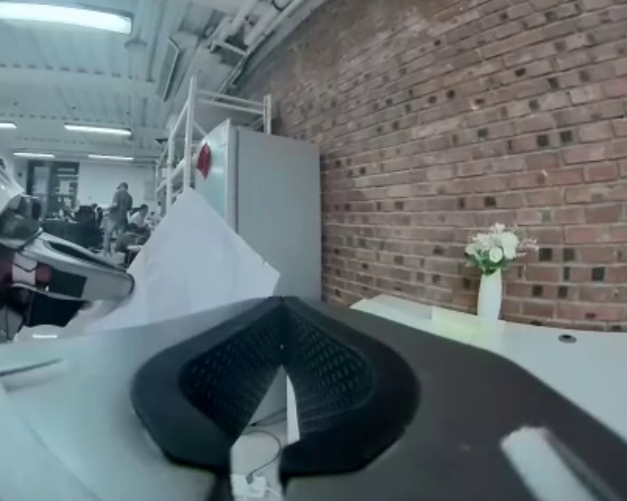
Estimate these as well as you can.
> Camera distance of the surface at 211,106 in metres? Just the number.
1.30
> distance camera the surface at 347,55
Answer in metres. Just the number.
1.02
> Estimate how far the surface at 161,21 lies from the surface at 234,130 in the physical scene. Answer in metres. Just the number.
1.92
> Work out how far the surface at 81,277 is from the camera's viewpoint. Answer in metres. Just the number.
0.15
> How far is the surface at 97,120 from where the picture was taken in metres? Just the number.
2.92
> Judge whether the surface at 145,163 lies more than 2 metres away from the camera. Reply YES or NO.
YES.
